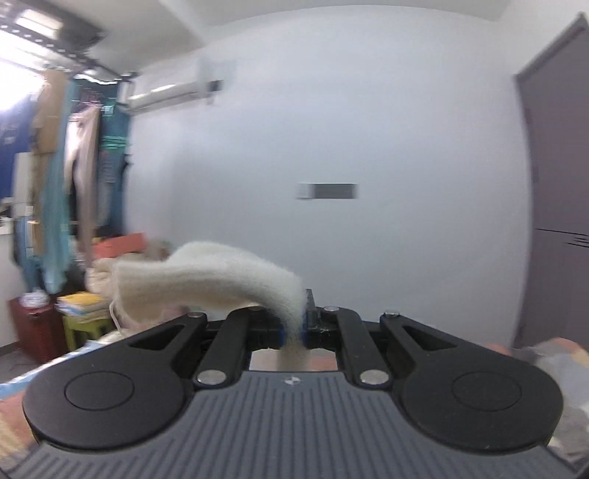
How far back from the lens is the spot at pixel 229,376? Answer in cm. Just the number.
6.2
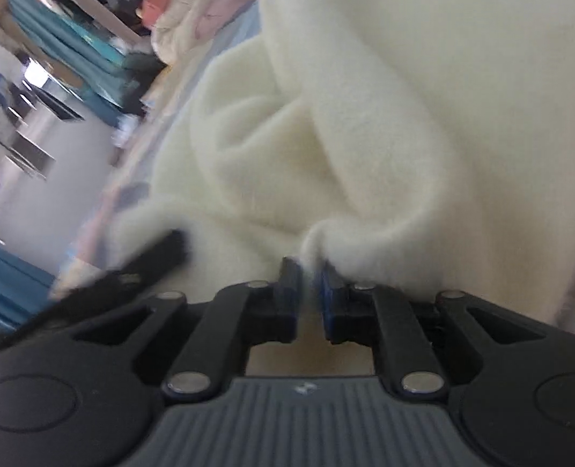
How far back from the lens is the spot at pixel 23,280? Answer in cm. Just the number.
200.5
